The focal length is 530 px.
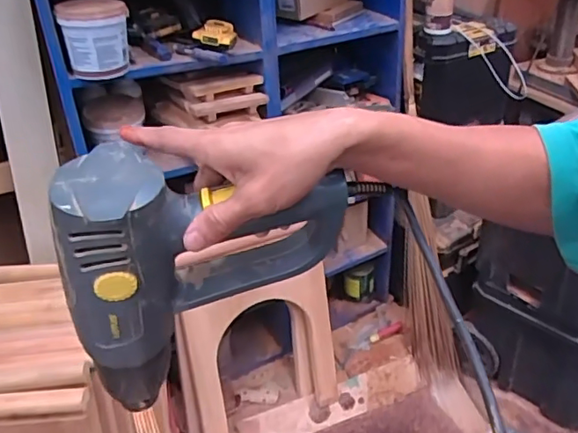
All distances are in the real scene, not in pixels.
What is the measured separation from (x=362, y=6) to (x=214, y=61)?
49.6 centimetres

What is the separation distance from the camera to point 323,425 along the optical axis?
1502 mm

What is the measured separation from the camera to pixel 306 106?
1403mm

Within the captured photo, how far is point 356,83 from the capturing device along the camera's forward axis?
4.639ft

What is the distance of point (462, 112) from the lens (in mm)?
1431

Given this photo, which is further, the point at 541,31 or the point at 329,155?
the point at 541,31

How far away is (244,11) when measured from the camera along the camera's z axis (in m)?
1.144

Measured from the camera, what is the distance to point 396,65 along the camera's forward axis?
1388 millimetres

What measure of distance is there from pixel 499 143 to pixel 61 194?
30.2 cm

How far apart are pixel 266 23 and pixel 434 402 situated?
1.132 m

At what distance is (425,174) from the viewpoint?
376 mm

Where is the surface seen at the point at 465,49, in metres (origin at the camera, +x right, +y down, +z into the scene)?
(0.452, -0.425, 1.274)

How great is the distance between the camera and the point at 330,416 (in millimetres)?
1522

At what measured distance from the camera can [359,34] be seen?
4.020 ft

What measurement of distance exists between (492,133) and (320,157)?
5.56 inches

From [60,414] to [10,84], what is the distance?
62.1cm

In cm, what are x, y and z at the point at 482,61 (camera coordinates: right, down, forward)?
(50.9, -40.8, 131.4)

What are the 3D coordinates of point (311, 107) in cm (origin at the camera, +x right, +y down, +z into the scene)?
(6.5, -30.1, 141.7)

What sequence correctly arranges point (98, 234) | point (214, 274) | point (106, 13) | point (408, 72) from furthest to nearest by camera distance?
point (408, 72)
point (106, 13)
point (214, 274)
point (98, 234)

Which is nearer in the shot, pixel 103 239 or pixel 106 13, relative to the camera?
pixel 103 239

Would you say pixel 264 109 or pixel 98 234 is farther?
pixel 264 109

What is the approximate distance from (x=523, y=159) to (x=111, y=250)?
0.951 ft

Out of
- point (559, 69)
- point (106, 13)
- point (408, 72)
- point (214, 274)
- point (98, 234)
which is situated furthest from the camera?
point (559, 69)
